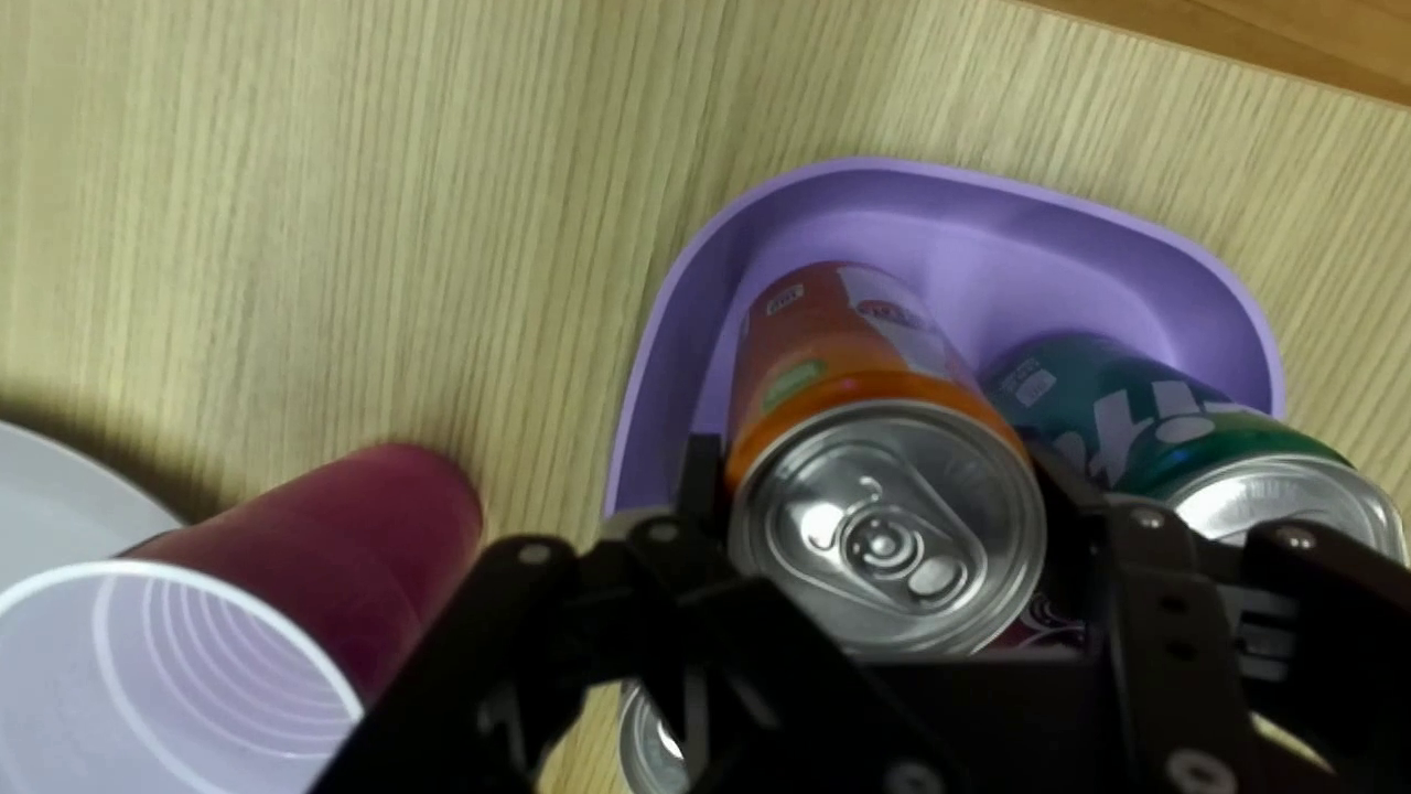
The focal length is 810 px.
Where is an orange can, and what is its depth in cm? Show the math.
Pixel: (879, 475)
Endpoints: (726, 461), (1026, 456)
Span in the image = √((1026 - 726)² + (461 - 456)²) = 300 px
True span ≈ 5.1 cm
Depth = focal length · true span / span in the image = 810 · 5.1 / 300 = 13.8 cm
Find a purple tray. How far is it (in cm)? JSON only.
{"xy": [1031, 263], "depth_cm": 24.9}
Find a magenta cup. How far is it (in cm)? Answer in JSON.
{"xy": [203, 652], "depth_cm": 21.6}
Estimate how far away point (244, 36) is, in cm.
24.4
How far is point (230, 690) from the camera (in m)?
0.215
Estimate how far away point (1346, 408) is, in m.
0.258
